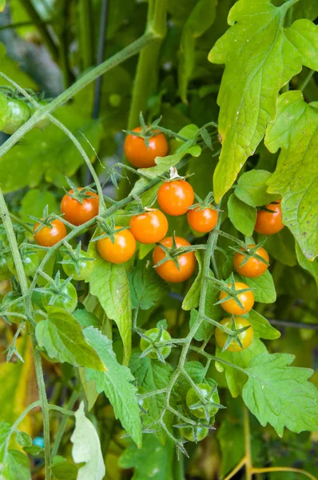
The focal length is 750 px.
Question: The green leaf at <116, 384> is bigger or the tomato calyx at <229, 290> is bigger?
Answer: The green leaf

Question: Measure how far the tomato calyx at <229, 290> and the green leaf at <116, 384> are from each other.
Answer: 3 in

Question: how far is the unripe green tomato at <61, 298> from the cherry tomato at <170, 266> in real life
Answer: 3 in

Question: Is the cherry tomato at <170, 266> more than 0.5 in wide, edge to edge?
Answer: Yes

